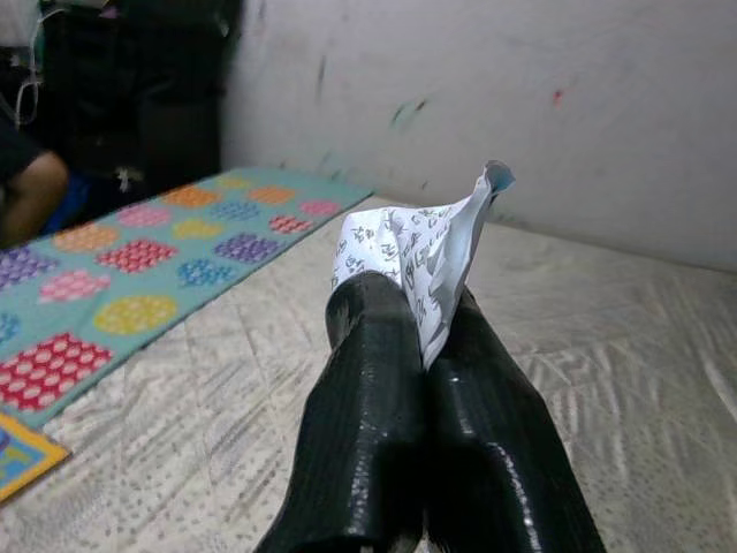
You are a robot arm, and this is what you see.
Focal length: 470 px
camera range to the surface at (705, 317):
106 centimetres.
the surface at (73, 272) to the surface at (19, 461) straight line:
49 centimetres.
distance from camera to the surface at (603, 432):
70 centimetres.
the surface at (624, 301) or the surface at (78, 455) farther away:
The surface at (624, 301).
further back: the surface at (104, 328) or the surface at (19, 461):
The surface at (104, 328).
the surface at (73, 272) camera depth:
96 centimetres.
Distance (the surface at (78, 455), the surface at (104, 328)):
28 centimetres.
